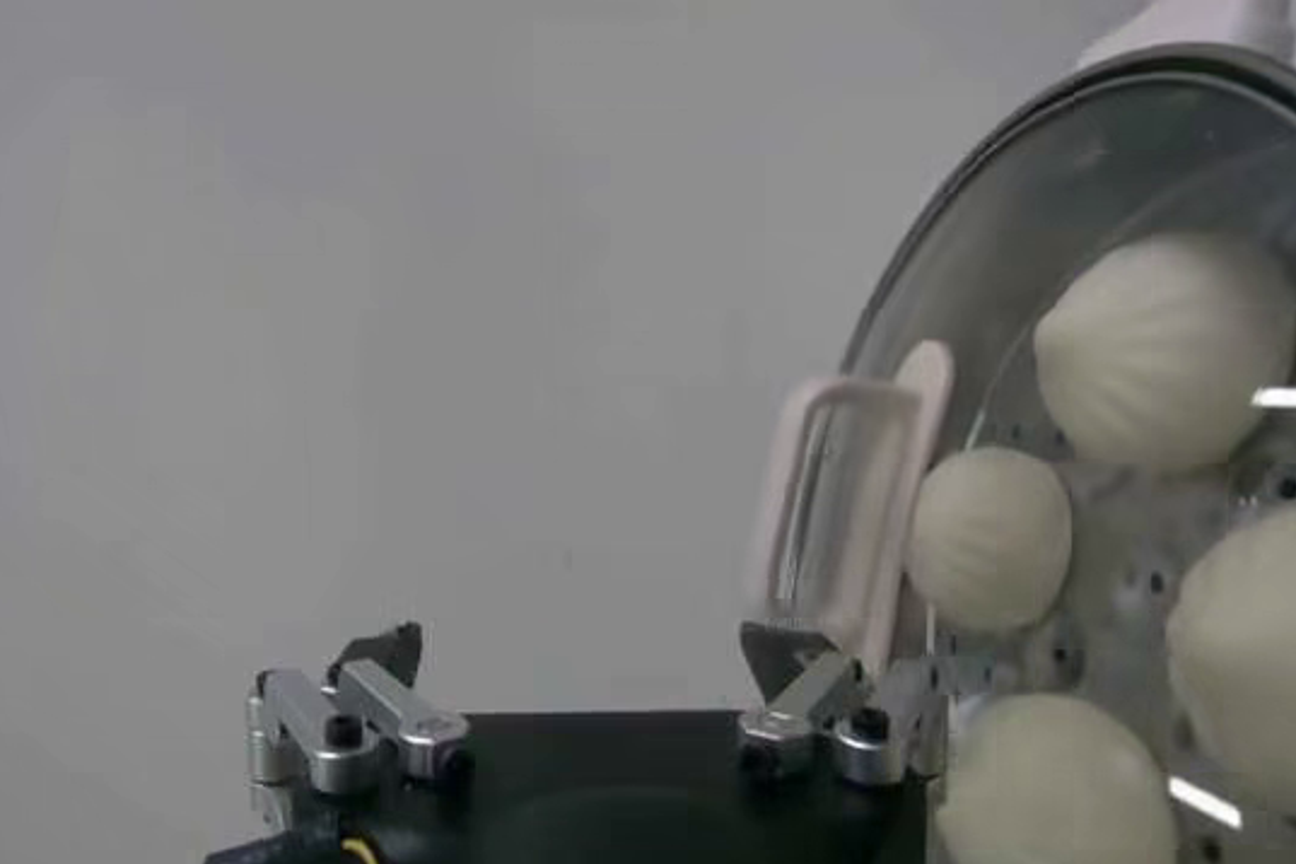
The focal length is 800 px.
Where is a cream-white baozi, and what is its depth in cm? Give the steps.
Position in the image: (1164, 336)
Opposite edges: (1165, 235), (1165, 469)
Size in pixels = 469 - 235 = 234 px
Actual size: about 7.4 cm
Distance from the camera = focal length * actual size / size in pixels = 800 * 7.4 / 234 = 25.3 cm
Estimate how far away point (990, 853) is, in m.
0.257
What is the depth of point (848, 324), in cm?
56.9
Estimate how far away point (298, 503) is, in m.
0.576
